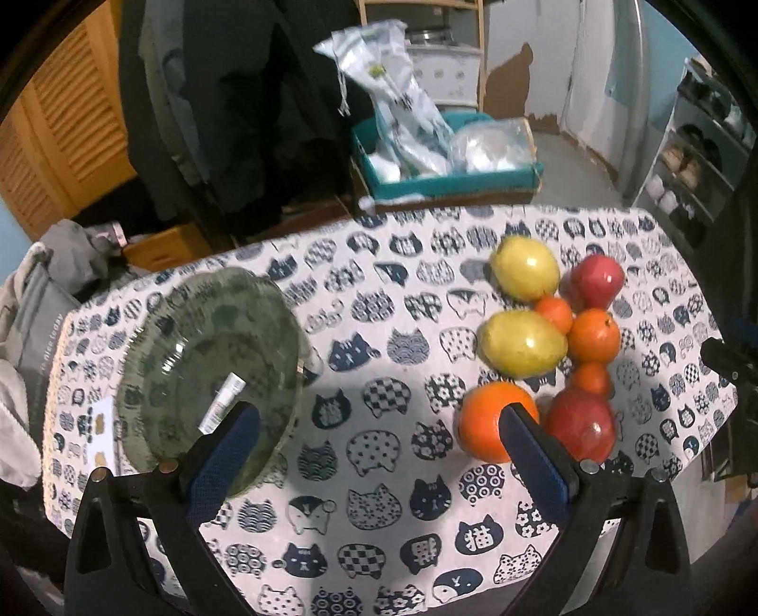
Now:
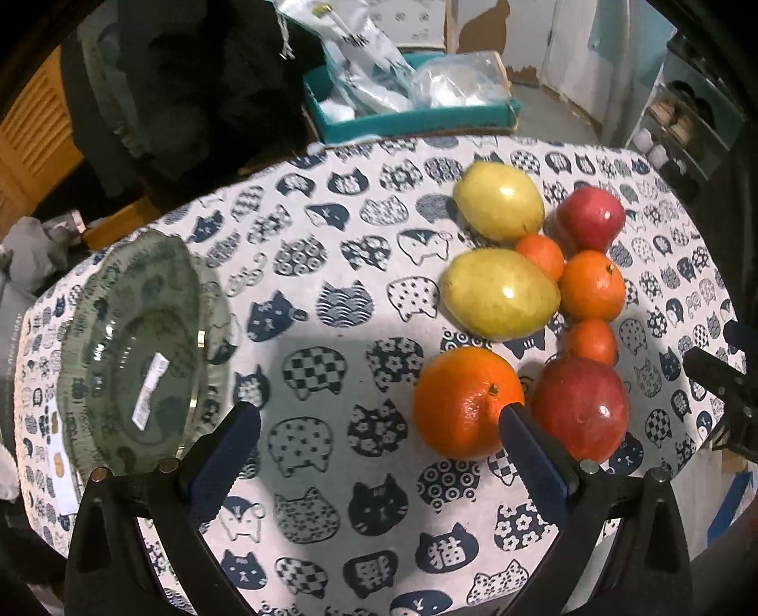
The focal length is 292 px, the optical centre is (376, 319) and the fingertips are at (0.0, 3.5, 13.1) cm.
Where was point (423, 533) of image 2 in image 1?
[461, 522]
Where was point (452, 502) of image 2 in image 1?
[484, 499]
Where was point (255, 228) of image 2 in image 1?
[331, 278]
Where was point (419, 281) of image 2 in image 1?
[463, 331]
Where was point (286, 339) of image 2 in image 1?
[365, 371]
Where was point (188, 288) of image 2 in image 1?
[268, 320]
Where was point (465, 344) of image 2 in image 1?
[496, 380]
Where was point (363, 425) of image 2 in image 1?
[422, 437]
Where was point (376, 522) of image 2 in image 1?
[429, 510]
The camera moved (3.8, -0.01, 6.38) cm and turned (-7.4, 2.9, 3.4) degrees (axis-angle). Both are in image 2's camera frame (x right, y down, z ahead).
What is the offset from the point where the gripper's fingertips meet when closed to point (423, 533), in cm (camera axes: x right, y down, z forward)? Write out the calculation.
In image 1: (461, 522)
Lens distortion: large, but it mostly cancels out here
Without the rotation = (461, 522) rotated by (7.4, -2.9, -3.4) degrees = (449, 464)
Shift in y = 464 - 533 = -69 px
Pixels from centre = 464 - 319 = 145 px
Depth = (focal length * move down - pixels from centre * move ahead) / shift = (292 * (-0.01) - 145 * 6.38) / (-69) = (-2.92 - 925.1) / (-69) = -928.02 / (-69) = 13.4 cm
Right of the camera: about 2.7 cm
Down from the camera: about 12.4 cm
Offset = (right, down, depth) - fingertips = (2.7, 12.4, 13.4) - (0.0, 3.5, 13.1) = (2.7, 8.9, 0.3) cm
Between the fingers? no
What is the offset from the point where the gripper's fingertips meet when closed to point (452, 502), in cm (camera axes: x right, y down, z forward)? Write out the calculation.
In image 1: (484, 499)
Lens distortion: too large to triangulate
Depth: about 15.4 cm
Right of the camera: about 4.8 cm
Down from the camera: about 11.6 cm
Offset = (right, down, depth) - fingertips = (4.8, 11.6, 15.4) - (0.0, 3.5, 13.1) = (4.8, 8.1, 2.3) cm
Between the fingers? no
